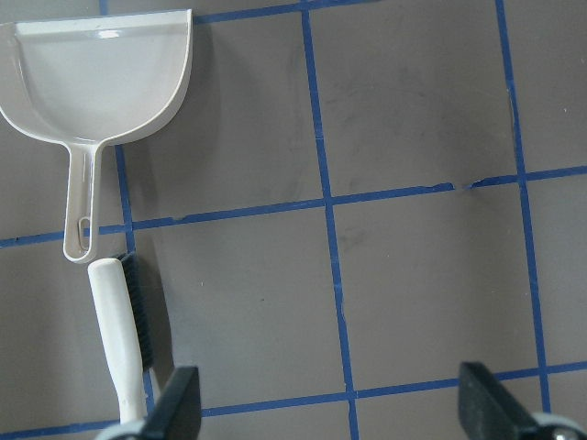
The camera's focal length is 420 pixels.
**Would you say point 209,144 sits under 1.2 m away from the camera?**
yes

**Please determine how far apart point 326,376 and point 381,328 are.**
90 mm

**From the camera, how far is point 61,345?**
521 mm

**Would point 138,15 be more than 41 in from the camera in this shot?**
no

